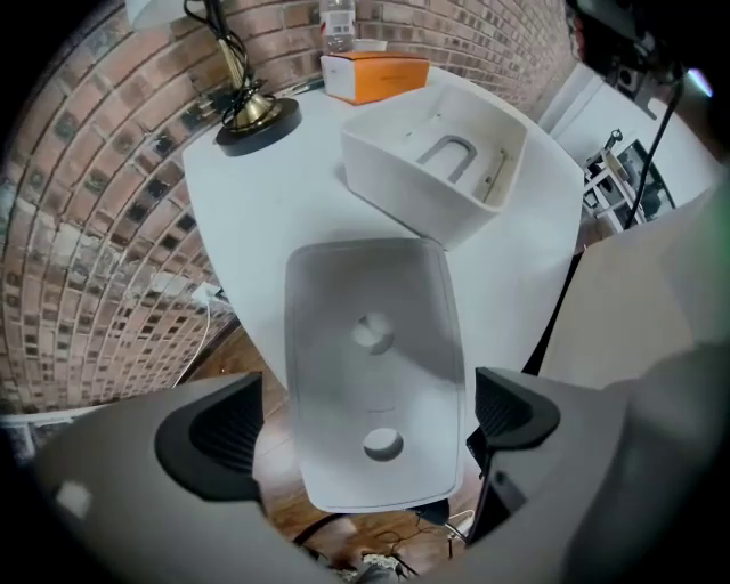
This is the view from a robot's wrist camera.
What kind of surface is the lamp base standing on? A white tabletop
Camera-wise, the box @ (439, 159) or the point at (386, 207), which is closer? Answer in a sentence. Comparing how far the box @ (439, 159) and the point at (386, 207) are from the camera, the nearer is the point at (386, 207).
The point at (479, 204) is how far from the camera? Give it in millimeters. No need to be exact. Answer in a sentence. Measured from the camera, the point at (479, 204) is 98 millimetres away.
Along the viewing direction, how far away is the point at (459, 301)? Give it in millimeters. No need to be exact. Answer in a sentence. The camera sees the point at (459, 301) at a depth of 161 millimetres.
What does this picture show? A gripper's two black-tipped jaws are on either side of a pale rectangular panel with two round holes, in front of a white table holding an open white container, an orange and white box and a lamp base.
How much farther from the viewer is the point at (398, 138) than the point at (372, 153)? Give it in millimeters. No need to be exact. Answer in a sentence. Depth-wise, the point at (398, 138) exceeds the point at (372, 153) by 86 millimetres.
